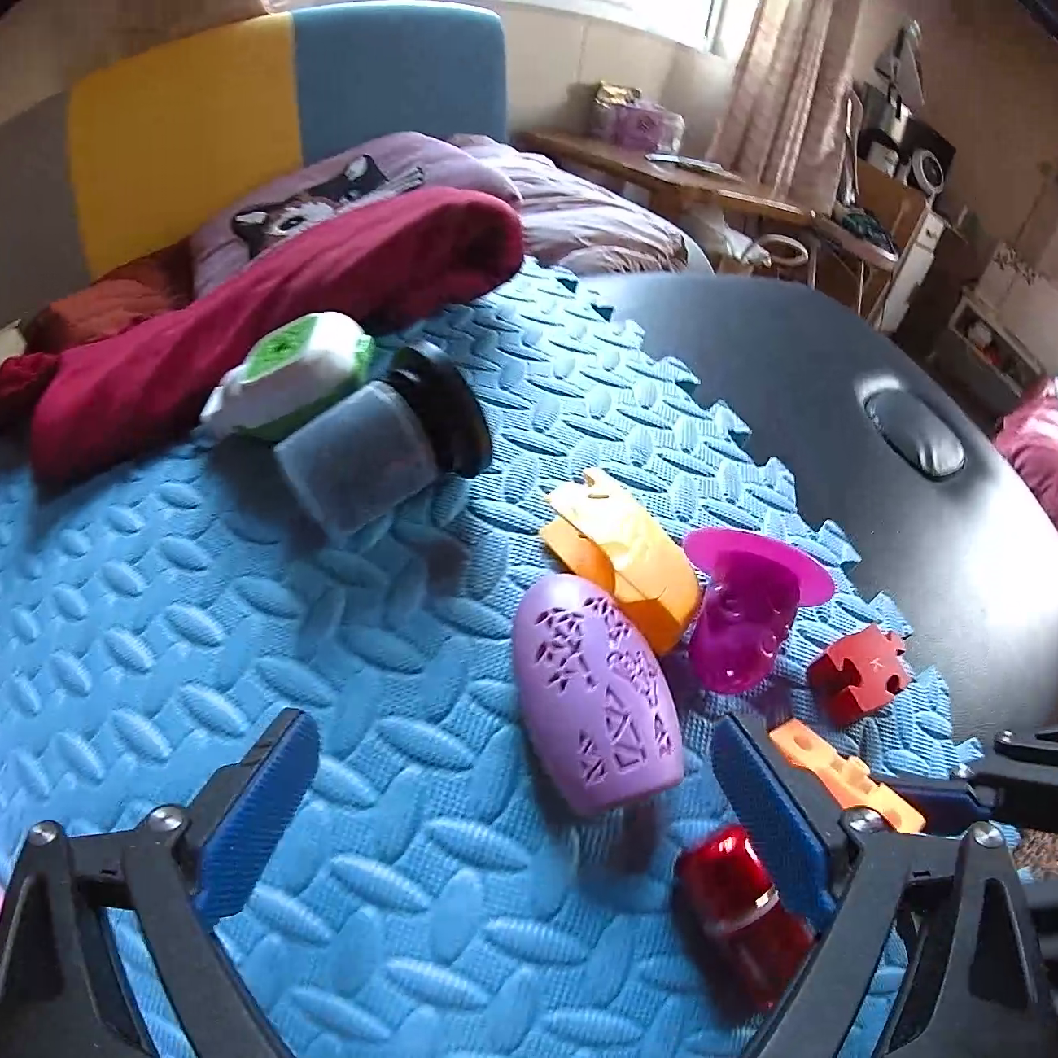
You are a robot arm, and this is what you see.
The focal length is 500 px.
To drag the red cylinder at (x=765, y=942) toward the centre of the photo, which way should it be pulled, left or right?
(1) right
(2) left
(2) left
Which object has less sideways clearance from the picture's right border, the purple egg at (x=593, y=692) or the red cylinder at (x=765, y=942)?
(1) the purple egg
(2) the red cylinder
(2) the red cylinder
If the robot turned its wrist camera as little as possible so that the orange block at (x=846, y=776) just slipped out of view, would it turn left or right?
(1) left
(2) right
(1) left
